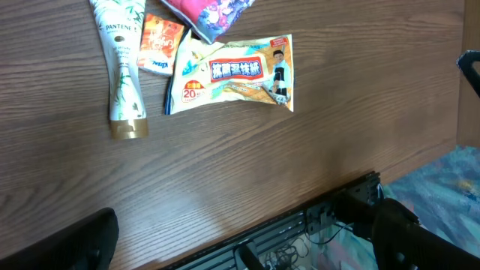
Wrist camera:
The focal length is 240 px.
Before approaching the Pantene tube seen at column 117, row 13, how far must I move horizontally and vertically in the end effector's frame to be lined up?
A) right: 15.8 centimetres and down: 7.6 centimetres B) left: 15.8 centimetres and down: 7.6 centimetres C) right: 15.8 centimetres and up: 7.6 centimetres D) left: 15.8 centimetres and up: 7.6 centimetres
D) left: 15.8 centimetres and up: 7.6 centimetres
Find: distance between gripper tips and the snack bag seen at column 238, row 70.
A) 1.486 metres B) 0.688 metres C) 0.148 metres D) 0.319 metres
D) 0.319 metres
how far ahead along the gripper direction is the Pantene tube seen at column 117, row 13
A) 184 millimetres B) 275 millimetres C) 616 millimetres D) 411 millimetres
B) 275 millimetres
